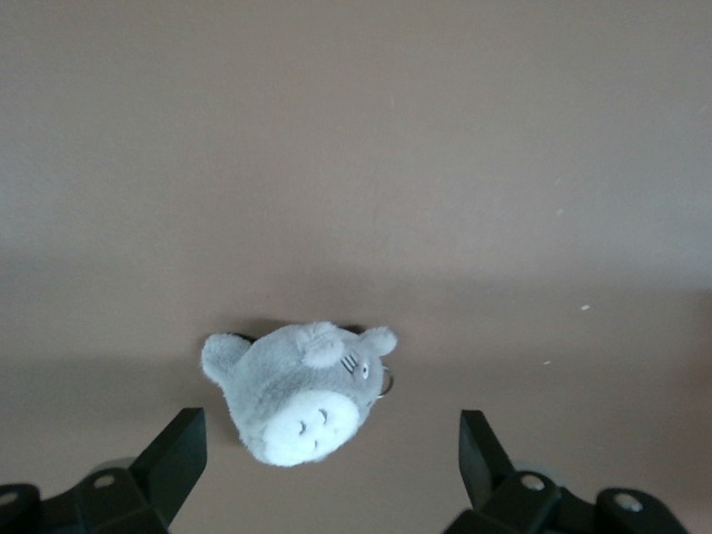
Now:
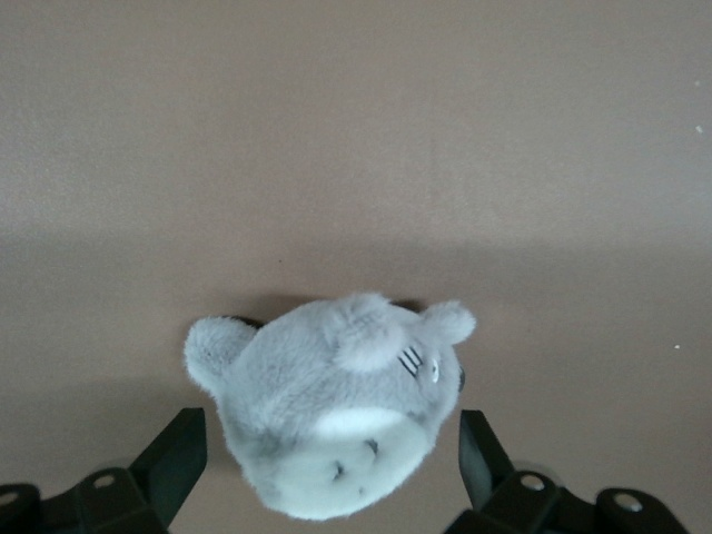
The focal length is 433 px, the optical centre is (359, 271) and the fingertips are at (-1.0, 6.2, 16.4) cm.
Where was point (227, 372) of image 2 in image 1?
[232, 369]
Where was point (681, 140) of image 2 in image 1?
[547, 218]
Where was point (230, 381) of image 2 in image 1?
[235, 374]
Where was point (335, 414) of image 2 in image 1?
[301, 392]
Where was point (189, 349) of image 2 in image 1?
[205, 355]
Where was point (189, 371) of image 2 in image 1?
[204, 369]
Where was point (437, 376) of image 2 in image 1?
[367, 374]
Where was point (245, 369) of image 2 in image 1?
[246, 366]
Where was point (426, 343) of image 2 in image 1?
[360, 353]
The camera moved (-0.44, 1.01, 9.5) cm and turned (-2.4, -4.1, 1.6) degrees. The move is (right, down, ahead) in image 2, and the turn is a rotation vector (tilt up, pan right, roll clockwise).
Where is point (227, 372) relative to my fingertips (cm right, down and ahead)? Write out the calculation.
Same point in image 1: (232, 369)
Lens distortion: small
Without the rotation = (232, 369) rotated by (2.4, 4.1, -1.6) degrees = (268, 352)
Shift in x = 268 − 227 = 41 px
Pixels from centre = 268 − 359 = -91 px
Depth = (focal length × move right − pixels from centre × move ahead) ÷ shift = (433 × (-0.44) − (-91) × 9.5) ÷ 41 = (-190.52 − (-864.5)) ÷ 41 = 673.98 ÷ 41 = 16.4 cm
Right of the camera = (x − centre x) × depth ÷ focal length = (227 − 359) × 16.4 ÷ 433 = -5.0 cm
Down from the camera = (y − centre y) × depth ÷ focal length = (372 − 271) × 16.4 ÷ 433 = 3.8 cm
From the fingertips = (right, down, depth) − fingertips = (-5.0, 3.8, 16.4) − (-1.0, 6.2, 16.4) = (-4.0, -2.4, 0.0) cm
Would the fingertips close on that exact spot? no
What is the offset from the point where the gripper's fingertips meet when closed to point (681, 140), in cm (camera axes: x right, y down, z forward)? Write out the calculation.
Same point in image 1: (547, 218)
Lens distortion: small
Without the rotation = (547, 218) rotated by (2.4, 4.1, -1.6) degrees = (585, 191)
Shift in x = 585 − 681 = -96 px
Pixels from centre = 585 − 359 = 226 px
Depth = (focal length × move right − pixels from centre × move ahead) ÷ shift = (433 × (-0.44) − 226 × 9.5) ÷ (-96) = (-190.52 − 2147) ÷ (-96) = -2337.52 ÷ (-96) = 24.3 cm
Right of the camera ≈ 18.3 cm
Down from the camera ≈ -7.5 cm
From the fingertips = (right, down, depth) − fingertips = (18.3, -7.5, 24.3) − (-1.0, 6.2, 16.4) = (19.3, -13.7, 7.9) cm
Would the fingertips close on that exact spot? no
